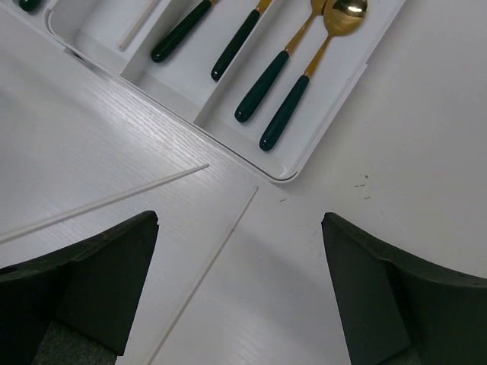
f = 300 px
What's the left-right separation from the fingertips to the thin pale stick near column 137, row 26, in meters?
left 0.110 meters
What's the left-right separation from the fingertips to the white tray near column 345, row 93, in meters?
right 0.092 meters
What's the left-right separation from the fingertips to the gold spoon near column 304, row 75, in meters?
right 0.058 meters
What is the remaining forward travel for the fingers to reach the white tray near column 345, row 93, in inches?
6.2 inches
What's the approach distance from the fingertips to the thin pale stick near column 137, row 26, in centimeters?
23.0 centimeters
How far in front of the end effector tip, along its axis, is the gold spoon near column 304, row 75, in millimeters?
189 millimeters
